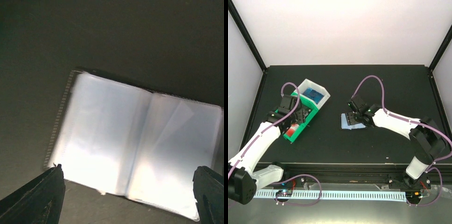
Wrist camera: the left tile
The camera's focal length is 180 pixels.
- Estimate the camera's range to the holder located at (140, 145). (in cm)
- 16.6 cm
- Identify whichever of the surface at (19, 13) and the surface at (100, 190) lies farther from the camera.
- the surface at (19, 13)
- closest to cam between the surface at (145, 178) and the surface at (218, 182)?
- the surface at (218, 182)
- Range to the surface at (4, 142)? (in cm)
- 19.1 cm
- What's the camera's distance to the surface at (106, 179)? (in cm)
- 16.6 cm
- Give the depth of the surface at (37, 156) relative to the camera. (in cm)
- 18.4 cm
